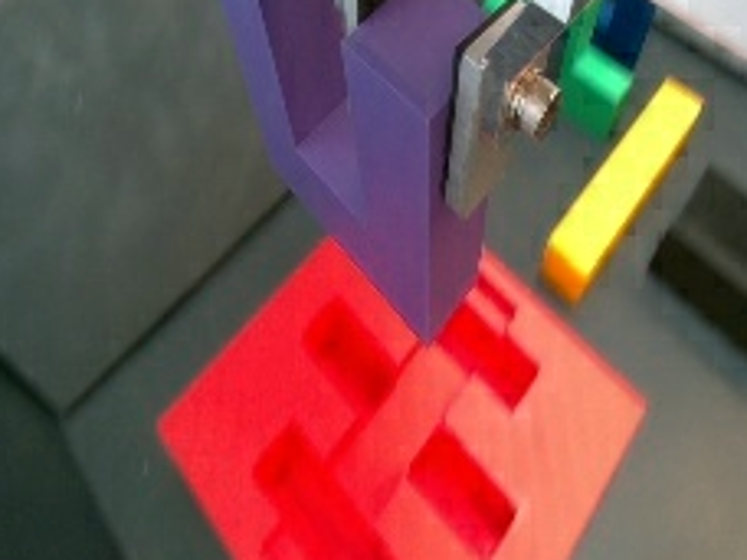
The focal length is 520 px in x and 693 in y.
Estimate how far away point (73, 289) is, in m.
0.39
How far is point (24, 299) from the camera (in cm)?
37.5
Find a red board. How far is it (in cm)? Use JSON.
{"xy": [371, 486], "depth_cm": 32.5}
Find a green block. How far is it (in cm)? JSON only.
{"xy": [597, 90], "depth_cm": 48.1}
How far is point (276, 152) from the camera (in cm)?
22.6
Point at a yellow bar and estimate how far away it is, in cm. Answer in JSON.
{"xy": [601, 214], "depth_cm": 42.5}
